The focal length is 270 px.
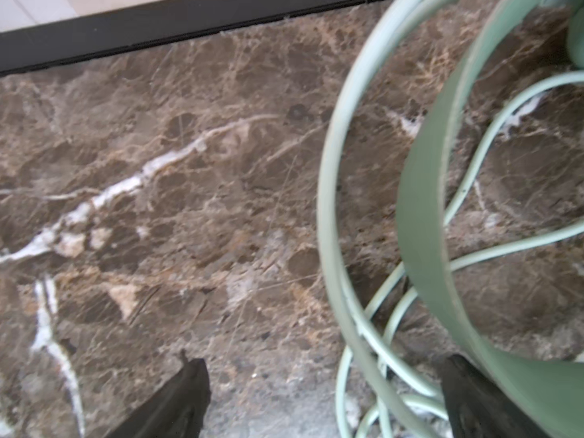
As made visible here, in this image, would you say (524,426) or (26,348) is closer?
(524,426)

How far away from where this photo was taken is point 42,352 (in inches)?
5.56

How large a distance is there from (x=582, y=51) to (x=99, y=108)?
21.1 cm

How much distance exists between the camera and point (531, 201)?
0.370 feet

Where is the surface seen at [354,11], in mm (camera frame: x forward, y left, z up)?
(125, -30, 93)

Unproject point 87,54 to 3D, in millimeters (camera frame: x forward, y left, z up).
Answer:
(143, 96, 74)

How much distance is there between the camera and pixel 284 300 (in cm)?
12.7

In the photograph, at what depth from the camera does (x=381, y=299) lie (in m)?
0.12

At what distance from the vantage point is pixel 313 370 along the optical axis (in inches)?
4.92

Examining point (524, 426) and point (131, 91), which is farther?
point (131, 91)

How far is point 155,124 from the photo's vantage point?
0.14 metres

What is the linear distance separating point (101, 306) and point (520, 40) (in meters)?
0.23

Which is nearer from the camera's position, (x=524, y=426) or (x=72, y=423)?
(x=524, y=426)

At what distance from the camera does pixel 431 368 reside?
11.8 centimetres

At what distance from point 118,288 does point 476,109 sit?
186mm

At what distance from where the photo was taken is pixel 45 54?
0.481 ft

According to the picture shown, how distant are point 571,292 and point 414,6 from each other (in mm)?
136

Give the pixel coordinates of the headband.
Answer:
[426,213]
